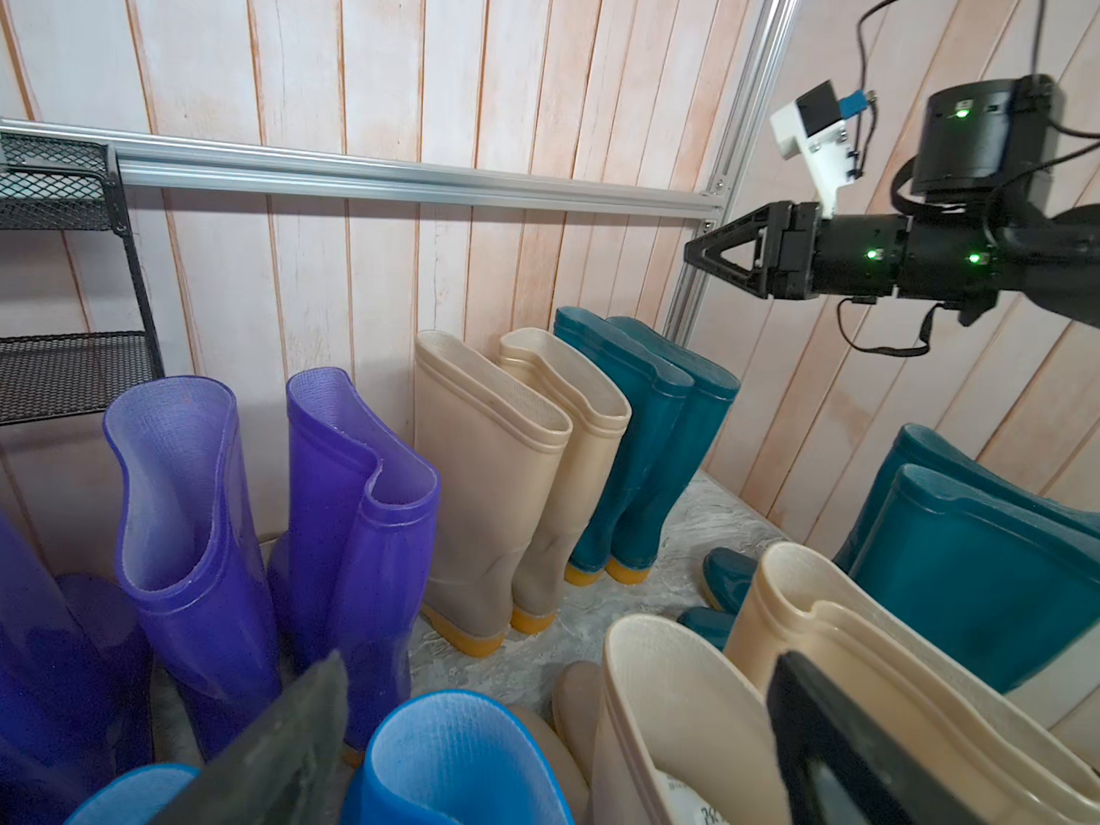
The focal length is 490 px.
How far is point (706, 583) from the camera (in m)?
0.590
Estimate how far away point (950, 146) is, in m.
0.308
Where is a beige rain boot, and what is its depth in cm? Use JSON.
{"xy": [490, 431], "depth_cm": 36.9}
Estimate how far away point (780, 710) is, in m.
0.089
